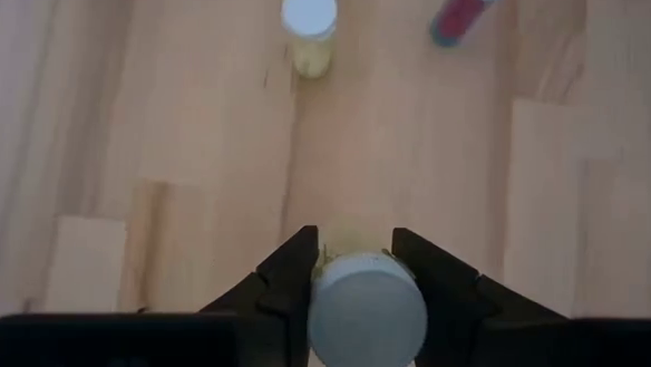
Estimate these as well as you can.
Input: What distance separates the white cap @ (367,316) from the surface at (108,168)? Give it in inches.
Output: 8.2
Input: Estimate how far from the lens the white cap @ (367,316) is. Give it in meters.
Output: 0.073
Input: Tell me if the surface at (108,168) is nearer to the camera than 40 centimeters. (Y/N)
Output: Y
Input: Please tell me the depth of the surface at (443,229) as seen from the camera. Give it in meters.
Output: 0.222
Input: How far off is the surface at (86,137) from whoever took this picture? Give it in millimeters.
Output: 222
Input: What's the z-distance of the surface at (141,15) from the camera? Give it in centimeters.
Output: 23.0
